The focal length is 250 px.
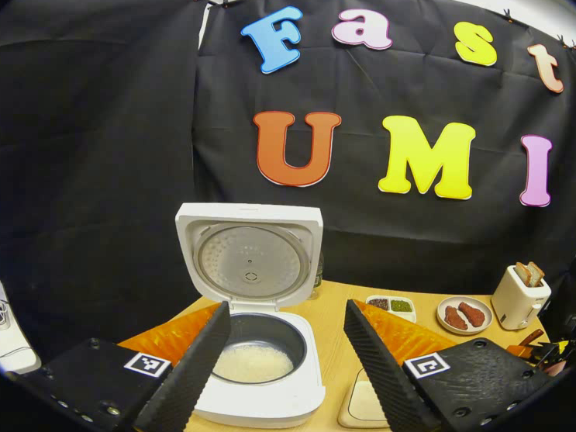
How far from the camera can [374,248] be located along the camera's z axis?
80.8cm

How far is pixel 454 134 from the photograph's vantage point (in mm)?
633

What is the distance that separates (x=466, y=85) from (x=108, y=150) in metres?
1.207

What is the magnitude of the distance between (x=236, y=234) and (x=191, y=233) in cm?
7.2

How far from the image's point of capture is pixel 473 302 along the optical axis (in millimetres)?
565

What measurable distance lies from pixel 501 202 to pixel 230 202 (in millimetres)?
1009

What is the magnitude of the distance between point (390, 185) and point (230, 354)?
710 mm

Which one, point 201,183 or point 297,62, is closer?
point 297,62

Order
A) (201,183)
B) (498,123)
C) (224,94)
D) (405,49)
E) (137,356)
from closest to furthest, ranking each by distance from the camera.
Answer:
(137,356) → (498,123) → (405,49) → (224,94) → (201,183)

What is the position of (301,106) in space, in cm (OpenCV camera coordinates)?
(4.7, -43.4, 78.8)

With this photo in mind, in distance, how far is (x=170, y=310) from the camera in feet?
2.871

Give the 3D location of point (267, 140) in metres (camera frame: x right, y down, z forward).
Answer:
(-0.077, -0.306, 0.850)

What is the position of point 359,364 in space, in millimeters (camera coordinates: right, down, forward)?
(147, 368, 426)

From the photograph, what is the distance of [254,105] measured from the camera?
833 mm

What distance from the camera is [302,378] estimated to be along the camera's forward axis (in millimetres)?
256

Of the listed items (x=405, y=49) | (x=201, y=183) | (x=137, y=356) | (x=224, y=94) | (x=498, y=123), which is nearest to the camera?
(x=137, y=356)

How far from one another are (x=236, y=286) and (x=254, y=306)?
6.5 centimetres

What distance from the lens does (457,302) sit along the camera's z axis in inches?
23.08

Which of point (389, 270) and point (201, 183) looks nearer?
point (389, 270)

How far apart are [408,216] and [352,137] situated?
0.353 metres

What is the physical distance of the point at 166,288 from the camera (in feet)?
2.808

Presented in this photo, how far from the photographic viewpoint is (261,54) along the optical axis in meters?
0.768
